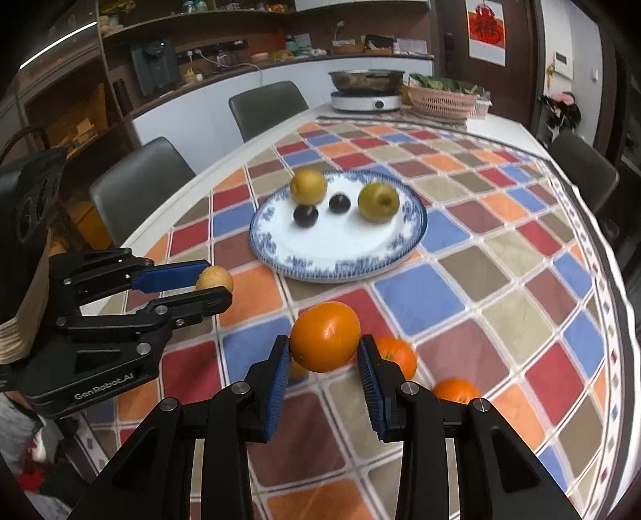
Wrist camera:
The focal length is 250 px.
the pot at <367, 81>-the orange at <325, 337> closer to camera: The orange.
breadth of the orange at <325, 337>: 3 centimeters.
camera depth of the yellow fruit at <307, 187>: 30 centimeters.
